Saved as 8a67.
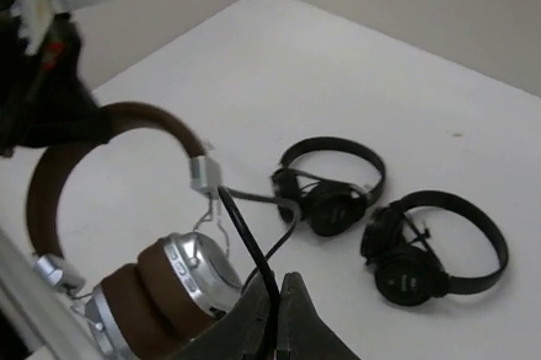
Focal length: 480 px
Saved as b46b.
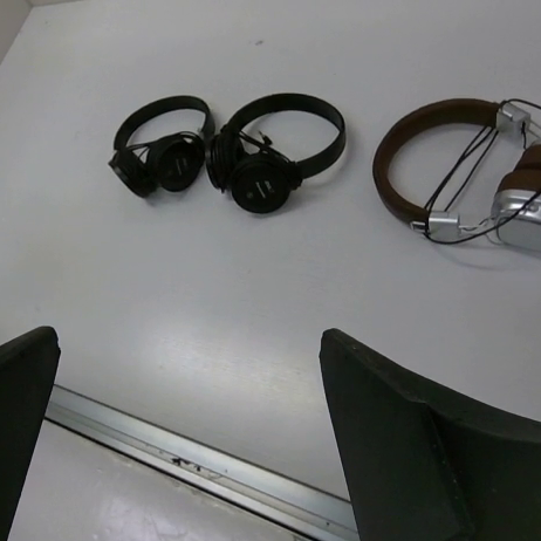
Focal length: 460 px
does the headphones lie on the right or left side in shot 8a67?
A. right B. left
A

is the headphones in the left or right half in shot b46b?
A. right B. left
B

